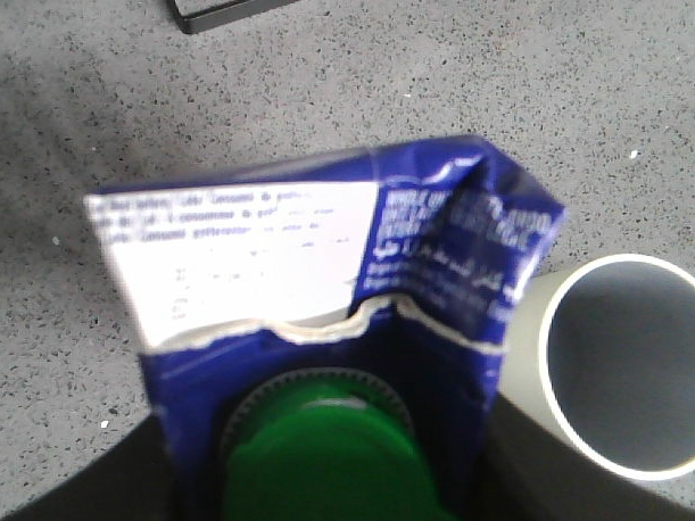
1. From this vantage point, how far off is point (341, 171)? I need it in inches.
Approximately 2.8 inches
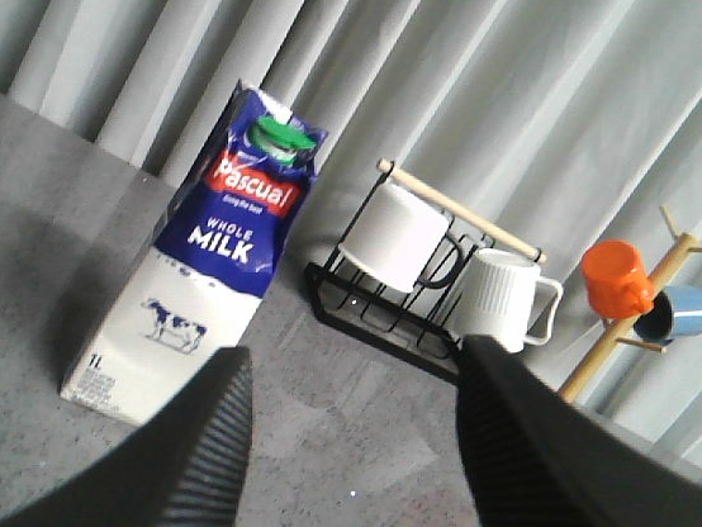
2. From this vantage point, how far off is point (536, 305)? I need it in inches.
Approximately 27.8 inches
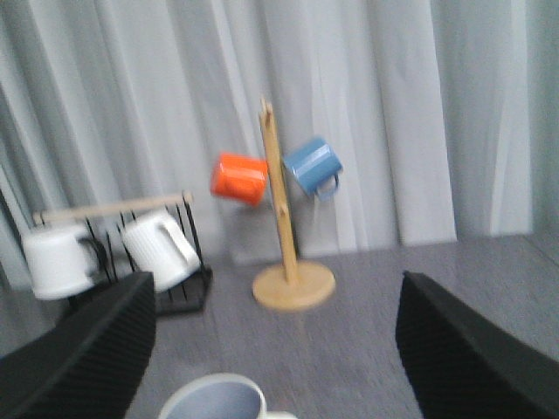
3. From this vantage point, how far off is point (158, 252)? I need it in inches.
Approximately 25.2 inches
